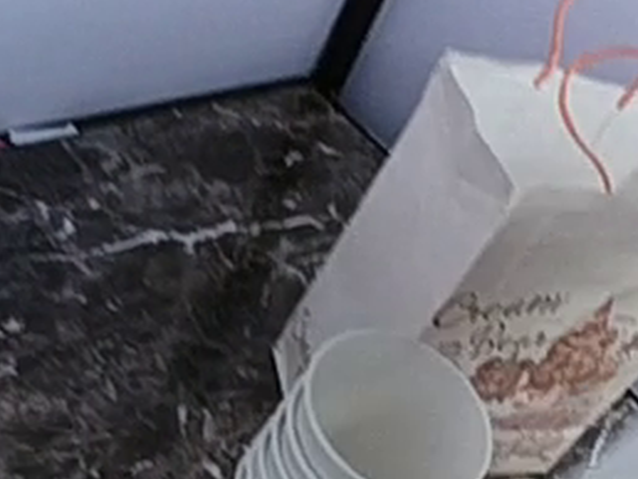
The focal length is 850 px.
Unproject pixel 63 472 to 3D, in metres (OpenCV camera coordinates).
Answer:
(-0.150, 0.142, 0.480)

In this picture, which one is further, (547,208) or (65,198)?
(65,198)

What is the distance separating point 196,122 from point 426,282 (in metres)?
0.404

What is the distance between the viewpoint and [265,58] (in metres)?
0.895

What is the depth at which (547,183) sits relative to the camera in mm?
384

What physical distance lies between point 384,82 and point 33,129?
408mm

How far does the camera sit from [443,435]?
0.370m

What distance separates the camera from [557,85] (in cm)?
47.2

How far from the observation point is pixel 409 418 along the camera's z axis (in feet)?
1.234

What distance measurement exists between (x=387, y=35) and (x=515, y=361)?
527 mm

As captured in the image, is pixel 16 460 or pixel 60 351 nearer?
pixel 16 460

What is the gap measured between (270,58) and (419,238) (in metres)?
0.494

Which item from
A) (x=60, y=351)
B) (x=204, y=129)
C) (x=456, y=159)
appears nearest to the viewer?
(x=456, y=159)

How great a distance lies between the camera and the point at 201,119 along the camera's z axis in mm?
795

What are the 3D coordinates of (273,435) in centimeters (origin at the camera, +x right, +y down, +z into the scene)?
(-1.9, 8.5, 36.0)

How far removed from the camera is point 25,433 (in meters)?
0.488

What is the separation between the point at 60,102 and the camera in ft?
2.372

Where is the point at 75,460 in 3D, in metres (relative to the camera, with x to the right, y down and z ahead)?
(-0.145, 0.136, 0.489)

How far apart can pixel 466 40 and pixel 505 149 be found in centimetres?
49.6

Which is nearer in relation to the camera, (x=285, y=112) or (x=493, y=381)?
(x=493, y=381)

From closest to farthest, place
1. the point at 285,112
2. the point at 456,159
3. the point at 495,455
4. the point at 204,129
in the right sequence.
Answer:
the point at 456,159 < the point at 495,455 < the point at 204,129 < the point at 285,112

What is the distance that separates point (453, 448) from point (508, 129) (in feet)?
0.508

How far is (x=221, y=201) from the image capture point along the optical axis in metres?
0.717
